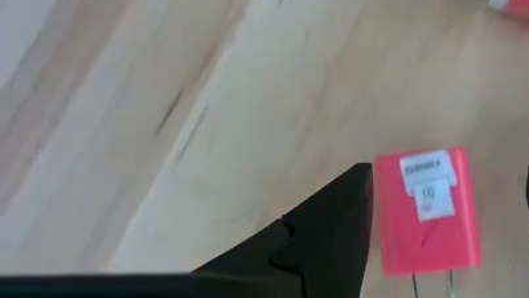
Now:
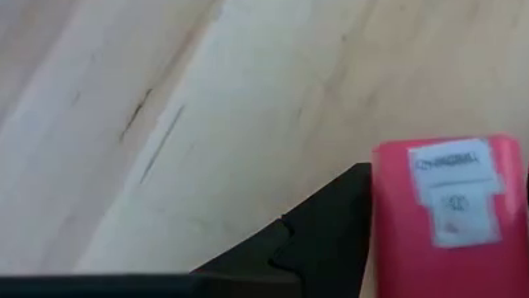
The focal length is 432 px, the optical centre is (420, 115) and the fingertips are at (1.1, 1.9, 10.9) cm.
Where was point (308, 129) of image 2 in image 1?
[301, 130]
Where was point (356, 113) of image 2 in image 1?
[336, 120]
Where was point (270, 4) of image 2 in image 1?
[273, 33]
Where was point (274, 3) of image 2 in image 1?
[276, 32]
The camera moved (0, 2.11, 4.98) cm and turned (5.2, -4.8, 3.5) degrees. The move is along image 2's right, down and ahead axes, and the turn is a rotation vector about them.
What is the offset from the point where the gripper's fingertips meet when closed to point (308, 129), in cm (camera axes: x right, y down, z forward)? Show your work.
In image 1: (301, 130)
Lens distortion: small
Without the rotation = (301, 130) rotated by (-5.2, 4.8, -3.5) degrees = (341, 175)
Disparity in y = 175 - 129 = 46 px
Pixels from centre = 175 - 115 = 60 px
Depth = (focal length * move down - pixels from centre * move ahead) / disparity = (432 * 2.11 - 60 * 4.98) / 46 = (911.52 - 298.8) / 46 = 612.72 / 46 = 13.3 cm
Right of the camera = (x - centre x) * depth / focal length = (308 - 420) * 13.3 / 432 = -3.4 cm
Down from the camera = (y - centre y) * depth / focal length = (129 - 115) * 13.3 / 432 = 0.4 cm
Offset = (right, down, depth) - fingertips = (-3.4, 0.4, 13.3) - (1.1, 1.9, 10.9) = (-4.5, -1.5, 2.4) cm
Between the fingers? no
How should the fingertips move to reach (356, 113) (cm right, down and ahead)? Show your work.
In image 1: (336, 120)
Lens distortion: small
Without the rotation = (336, 120) rotated by (-5.2, 4.8, -3.5) degrees = (374, 163)
Disparity in y = 163 - 113 = 50 px
Pixels from centre = 163 - 115 = 48 px
Depth = (focal length * move down - pixels from centre * move ahead) / disparity = (432 * 2.11 - 48 * 4.98) / 50 = (911.52 - 239.04) / 50 = 672.48 / 50 = 13.4 cm
Right of the camera = (x - centre x) * depth / focal length = (356 - 420) * 13.4 / 432 = -2.0 cm
Down from the camera = (y - centre y) * depth / focal length = (113 - 115) * 13.4 / 432 = -0.1 cm
Offset = (right, down, depth) - fingertips = (-2.0, -0.1, 13.4) - (1.1, 1.9, 10.9) = (-3.1, -2.0, 2.5) cm
Between the fingers? no
